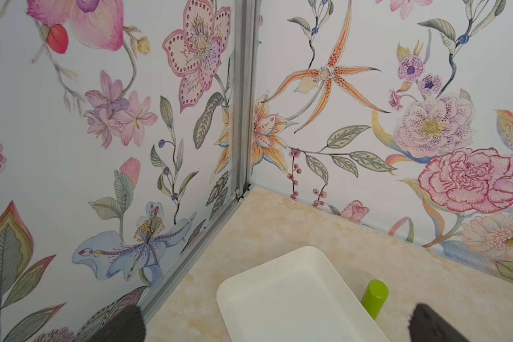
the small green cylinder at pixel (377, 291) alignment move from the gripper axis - right 146 millimetres, then down 245 millimetres
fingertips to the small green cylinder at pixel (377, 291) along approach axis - 217 millimetres
